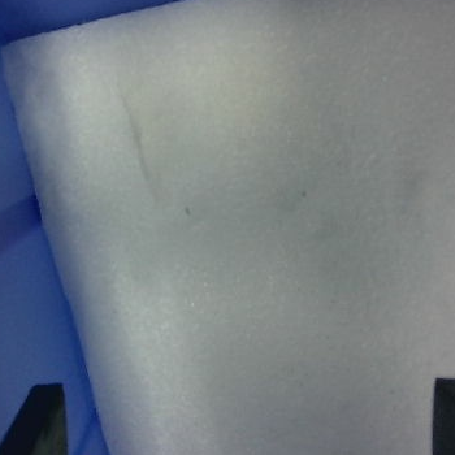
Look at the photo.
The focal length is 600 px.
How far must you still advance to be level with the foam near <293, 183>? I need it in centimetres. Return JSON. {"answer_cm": 5.3}
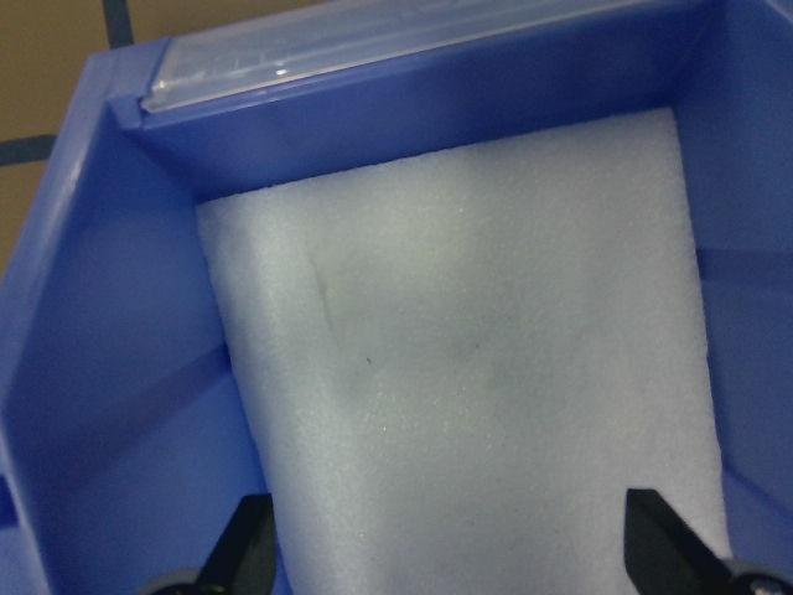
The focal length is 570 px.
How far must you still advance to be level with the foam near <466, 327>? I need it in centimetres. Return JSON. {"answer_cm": 5.7}
